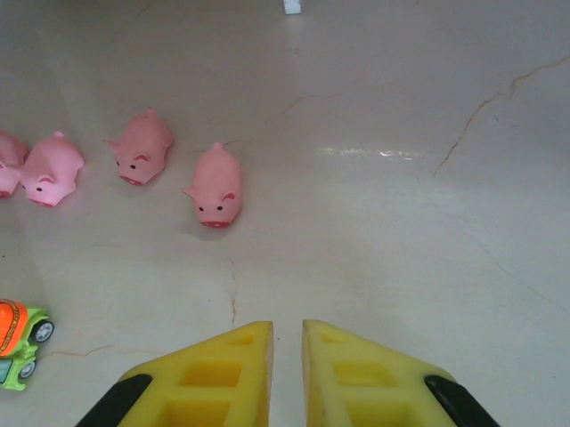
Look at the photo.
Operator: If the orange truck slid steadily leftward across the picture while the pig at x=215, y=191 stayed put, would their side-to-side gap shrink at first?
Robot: no
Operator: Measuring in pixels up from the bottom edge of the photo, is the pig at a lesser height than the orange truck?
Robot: no
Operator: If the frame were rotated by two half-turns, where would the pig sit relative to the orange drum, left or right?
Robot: right
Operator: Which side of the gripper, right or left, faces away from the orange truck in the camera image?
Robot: right
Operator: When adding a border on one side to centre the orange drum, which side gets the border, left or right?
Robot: left
